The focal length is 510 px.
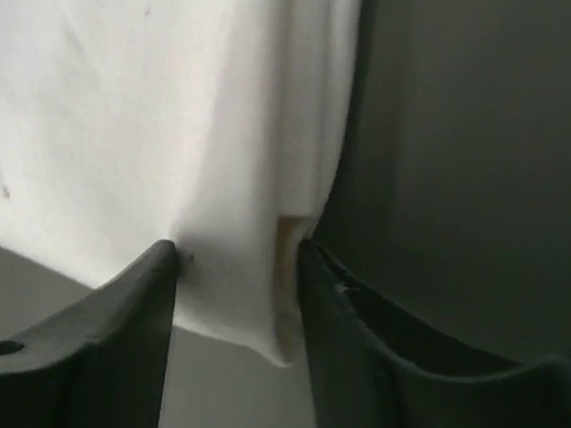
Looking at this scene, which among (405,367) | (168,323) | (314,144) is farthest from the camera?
(314,144)

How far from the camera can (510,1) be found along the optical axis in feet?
0.374

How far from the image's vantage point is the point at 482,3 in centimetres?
11.7

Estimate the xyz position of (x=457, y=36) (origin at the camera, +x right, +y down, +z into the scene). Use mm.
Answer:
(41, -42, 121)

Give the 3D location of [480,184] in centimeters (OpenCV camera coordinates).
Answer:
(4.6, -0.7, 12.4)

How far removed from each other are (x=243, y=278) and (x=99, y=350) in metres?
0.067

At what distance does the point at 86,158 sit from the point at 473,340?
134 mm

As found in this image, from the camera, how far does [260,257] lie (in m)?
0.138

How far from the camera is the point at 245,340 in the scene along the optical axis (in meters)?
0.150

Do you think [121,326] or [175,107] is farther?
[175,107]

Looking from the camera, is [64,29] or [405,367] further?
[64,29]

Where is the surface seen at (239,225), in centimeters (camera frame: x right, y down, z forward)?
(-1.3, 0.3, 13.9)

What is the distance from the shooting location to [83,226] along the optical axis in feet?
0.589

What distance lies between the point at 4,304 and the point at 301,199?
18.8 centimetres

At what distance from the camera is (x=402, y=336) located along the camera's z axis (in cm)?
8.6

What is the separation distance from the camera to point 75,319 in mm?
88

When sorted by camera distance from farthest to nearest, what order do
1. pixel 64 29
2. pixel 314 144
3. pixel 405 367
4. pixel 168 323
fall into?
pixel 64 29 → pixel 314 144 → pixel 168 323 → pixel 405 367

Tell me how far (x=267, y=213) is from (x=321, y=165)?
19 mm

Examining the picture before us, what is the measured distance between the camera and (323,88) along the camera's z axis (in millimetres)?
126

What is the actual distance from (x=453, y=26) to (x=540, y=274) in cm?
6.1

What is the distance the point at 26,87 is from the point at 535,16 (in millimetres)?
169

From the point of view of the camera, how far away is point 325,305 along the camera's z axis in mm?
100
